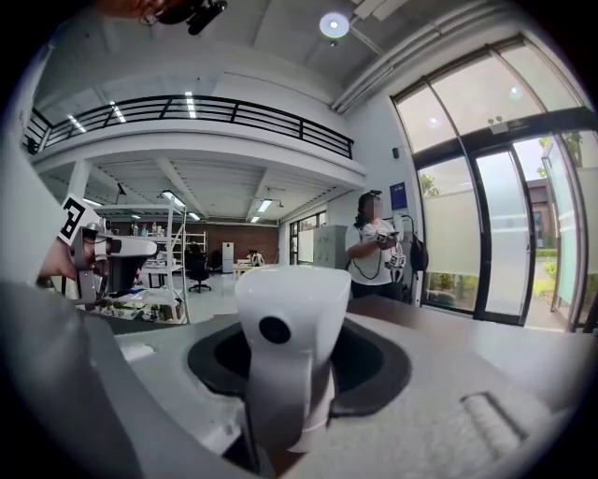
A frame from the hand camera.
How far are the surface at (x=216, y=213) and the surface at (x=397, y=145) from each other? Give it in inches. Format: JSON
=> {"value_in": 249}
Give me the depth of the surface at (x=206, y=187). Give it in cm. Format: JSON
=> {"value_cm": 318}
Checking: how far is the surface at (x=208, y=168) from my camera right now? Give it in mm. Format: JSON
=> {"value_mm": 2363}
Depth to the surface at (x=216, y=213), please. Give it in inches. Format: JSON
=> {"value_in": 211}
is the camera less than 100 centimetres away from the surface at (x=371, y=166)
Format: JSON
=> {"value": false}
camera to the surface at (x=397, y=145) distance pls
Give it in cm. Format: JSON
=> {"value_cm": 202}
